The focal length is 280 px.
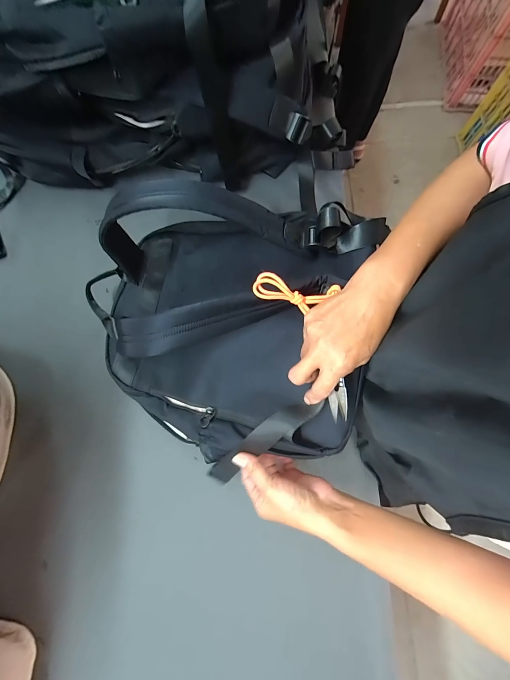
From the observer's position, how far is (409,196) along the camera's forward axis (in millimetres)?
1422

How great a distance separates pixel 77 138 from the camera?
0.459m

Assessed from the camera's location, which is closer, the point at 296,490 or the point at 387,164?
the point at 296,490

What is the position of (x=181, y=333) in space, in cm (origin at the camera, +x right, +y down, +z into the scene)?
(-8.0, -0.8, 30.3)

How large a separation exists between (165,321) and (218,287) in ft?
0.487

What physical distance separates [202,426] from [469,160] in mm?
405

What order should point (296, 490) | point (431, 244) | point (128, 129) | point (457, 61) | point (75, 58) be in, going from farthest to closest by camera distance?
1. point (457, 61)
2. point (128, 129)
3. point (75, 58)
4. point (296, 490)
5. point (431, 244)

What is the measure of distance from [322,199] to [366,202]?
1.098m

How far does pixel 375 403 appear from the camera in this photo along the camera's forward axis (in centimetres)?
28.3

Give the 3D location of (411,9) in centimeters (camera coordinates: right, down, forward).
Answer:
(45.9, -96.6, 81.2)

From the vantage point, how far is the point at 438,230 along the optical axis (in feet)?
0.835

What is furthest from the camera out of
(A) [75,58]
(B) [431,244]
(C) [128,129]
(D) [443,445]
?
(C) [128,129]

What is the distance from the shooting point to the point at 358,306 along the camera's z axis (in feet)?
0.811

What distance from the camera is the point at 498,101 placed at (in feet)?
3.988

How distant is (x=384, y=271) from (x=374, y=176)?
1484 mm

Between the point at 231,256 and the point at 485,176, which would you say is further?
the point at 231,256

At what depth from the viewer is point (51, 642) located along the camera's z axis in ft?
1.305

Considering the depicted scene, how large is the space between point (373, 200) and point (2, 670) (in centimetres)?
181.3

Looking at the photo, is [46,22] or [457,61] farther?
[457,61]

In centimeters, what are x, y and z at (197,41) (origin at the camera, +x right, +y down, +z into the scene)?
(-6.4, -32.9, 30.6)

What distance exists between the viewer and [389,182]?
141.1cm

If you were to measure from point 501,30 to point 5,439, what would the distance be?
2092 millimetres

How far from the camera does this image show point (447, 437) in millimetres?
191
